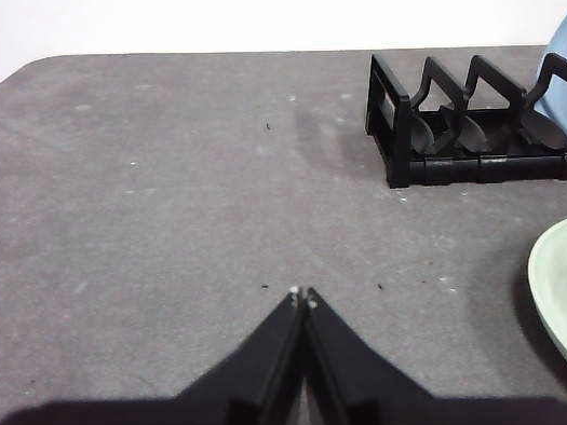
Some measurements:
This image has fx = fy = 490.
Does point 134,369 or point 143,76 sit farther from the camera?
Point 143,76
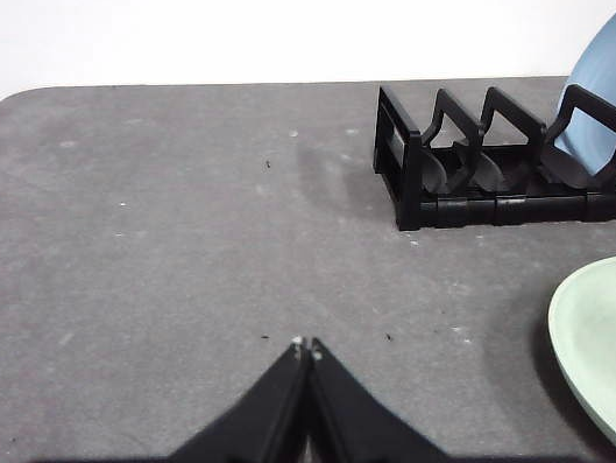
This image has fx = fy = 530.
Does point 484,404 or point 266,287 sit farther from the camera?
Point 266,287
